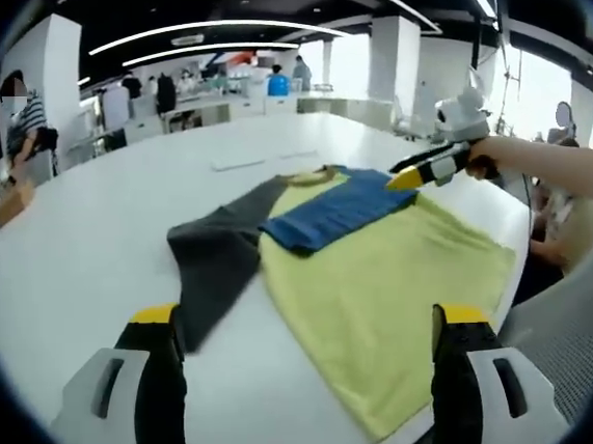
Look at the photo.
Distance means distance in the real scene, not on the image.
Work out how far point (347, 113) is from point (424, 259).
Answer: About 119.7 inches.
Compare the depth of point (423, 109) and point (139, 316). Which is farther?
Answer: I think point (423, 109).
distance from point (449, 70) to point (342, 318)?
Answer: Estimated: 194.2 inches.
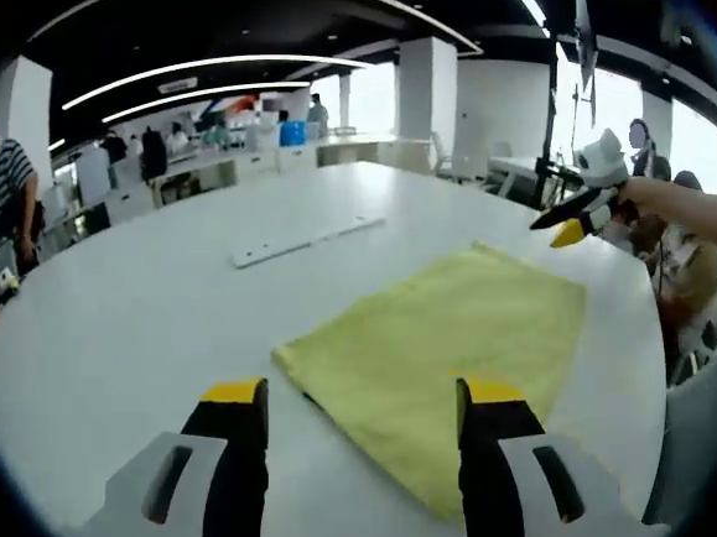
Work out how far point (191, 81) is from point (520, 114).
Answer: About 237.6 inches.
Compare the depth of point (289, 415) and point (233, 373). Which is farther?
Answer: I think point (233, 373).
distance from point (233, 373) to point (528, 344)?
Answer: Estimated: 11.4 inches.
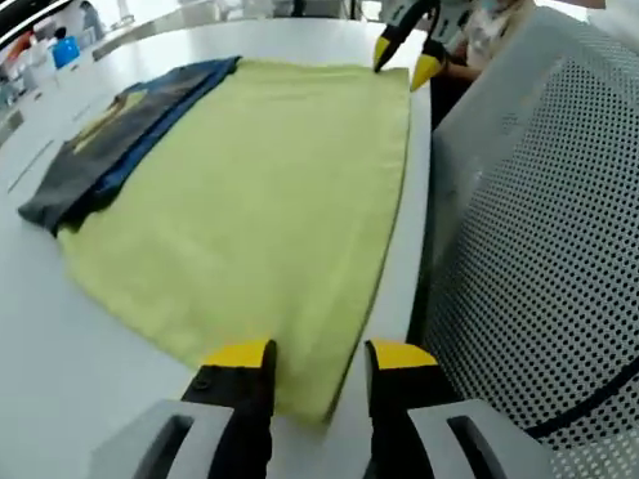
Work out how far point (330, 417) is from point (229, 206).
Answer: About 5.6 inches.
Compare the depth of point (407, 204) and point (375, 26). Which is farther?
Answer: I think point (375, 26).
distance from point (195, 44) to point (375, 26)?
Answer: Estimated: 16.4 inches.
